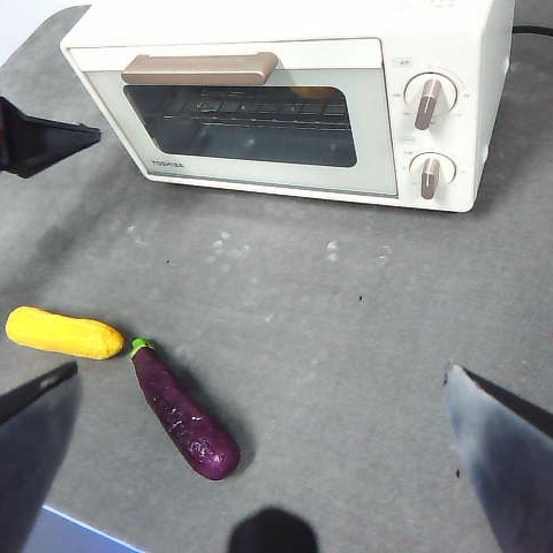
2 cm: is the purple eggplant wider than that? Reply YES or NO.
YES

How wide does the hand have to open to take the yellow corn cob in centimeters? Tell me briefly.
Just about 3.3 cm.

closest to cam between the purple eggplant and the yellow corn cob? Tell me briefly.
The purple eggplant is closer.

